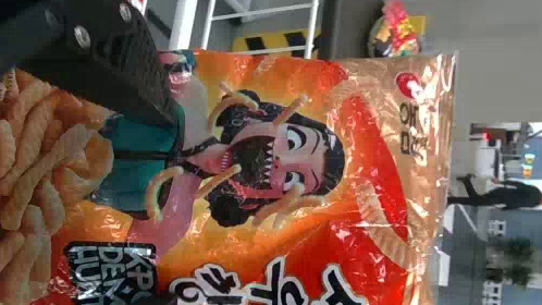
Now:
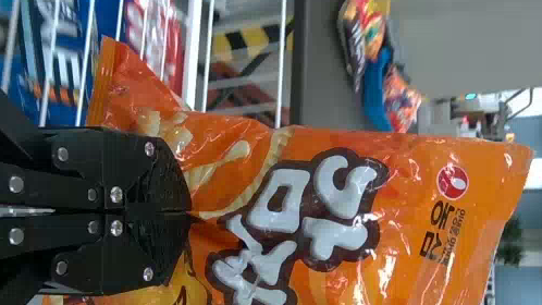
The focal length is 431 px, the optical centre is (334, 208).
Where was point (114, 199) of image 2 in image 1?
moved
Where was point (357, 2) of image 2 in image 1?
[391, 21]
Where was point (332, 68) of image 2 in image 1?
hidden
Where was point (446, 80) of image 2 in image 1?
[476, 105]
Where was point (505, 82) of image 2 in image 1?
[539, 112]
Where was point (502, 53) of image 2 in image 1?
[540, 84]
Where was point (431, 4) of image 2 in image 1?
[470, 27]
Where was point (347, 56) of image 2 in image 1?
hidden
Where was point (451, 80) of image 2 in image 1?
[481, 105]
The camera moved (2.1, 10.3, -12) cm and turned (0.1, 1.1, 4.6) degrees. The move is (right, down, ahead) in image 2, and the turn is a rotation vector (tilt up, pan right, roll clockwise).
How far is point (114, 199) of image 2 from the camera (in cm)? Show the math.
In image 1: it moved, so can't triangulate
Estimated depth ≈ 13.2 cm
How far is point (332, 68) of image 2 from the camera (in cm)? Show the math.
In image 1: hidden, so can't triangulate
Estimated depth ≈ 118.7 cm
